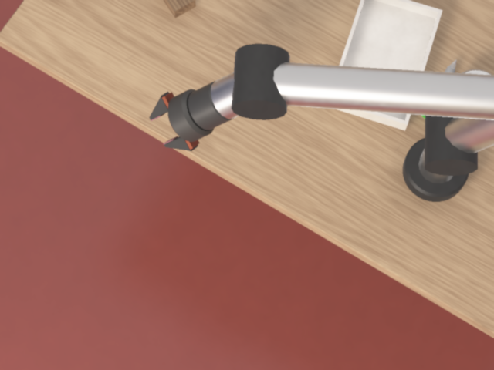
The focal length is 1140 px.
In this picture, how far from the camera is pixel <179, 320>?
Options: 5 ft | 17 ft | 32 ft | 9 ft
9 ft
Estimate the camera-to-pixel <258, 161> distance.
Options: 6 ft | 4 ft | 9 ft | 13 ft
6 ft
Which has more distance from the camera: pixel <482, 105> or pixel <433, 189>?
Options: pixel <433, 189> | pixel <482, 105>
pixel <433, 189>
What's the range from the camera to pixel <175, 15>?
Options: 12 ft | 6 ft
6 ft
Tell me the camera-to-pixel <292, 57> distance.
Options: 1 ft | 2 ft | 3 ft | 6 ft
6 ft
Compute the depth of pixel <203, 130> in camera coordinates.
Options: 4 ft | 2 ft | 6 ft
6 ft
